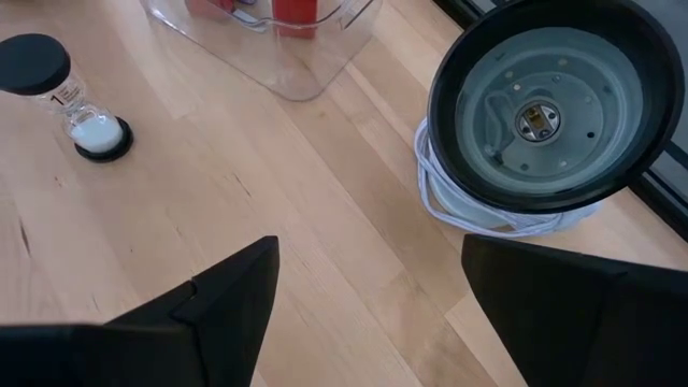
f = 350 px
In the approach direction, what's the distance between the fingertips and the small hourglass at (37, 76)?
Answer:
136 millimetres
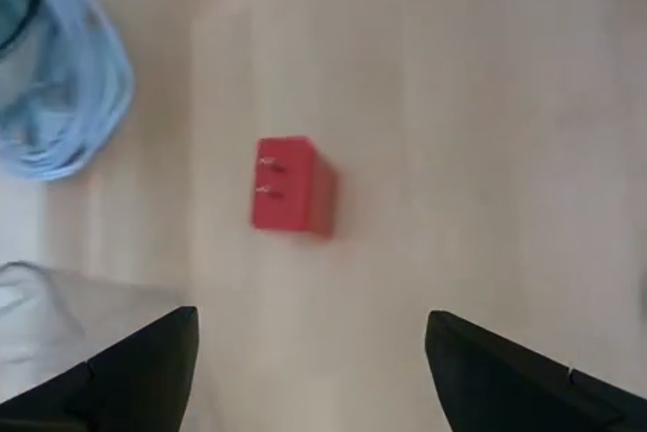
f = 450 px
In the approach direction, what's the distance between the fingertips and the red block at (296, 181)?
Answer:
116 millimetres
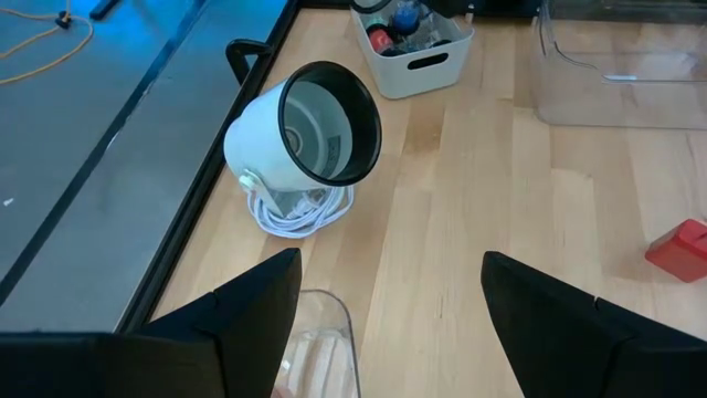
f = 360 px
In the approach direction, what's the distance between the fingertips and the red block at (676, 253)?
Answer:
213 millimetres
